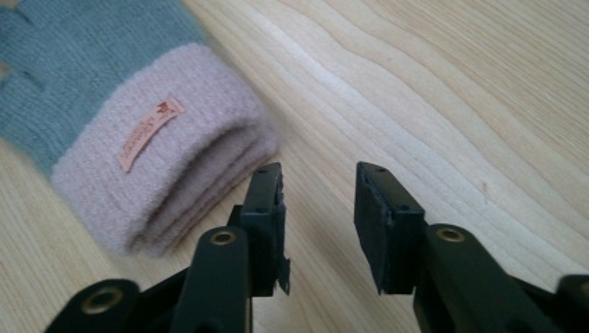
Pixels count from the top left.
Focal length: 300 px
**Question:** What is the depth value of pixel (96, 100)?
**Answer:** 149 millimeters

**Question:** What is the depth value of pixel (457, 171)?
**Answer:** 136 millimeters

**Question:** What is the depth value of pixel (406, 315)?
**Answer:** 123 millimeters

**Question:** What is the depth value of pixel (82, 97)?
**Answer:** 151 millimeters

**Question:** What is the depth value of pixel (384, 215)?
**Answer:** 74 millimeters

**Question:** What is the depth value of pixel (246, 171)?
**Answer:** 137 millimeters

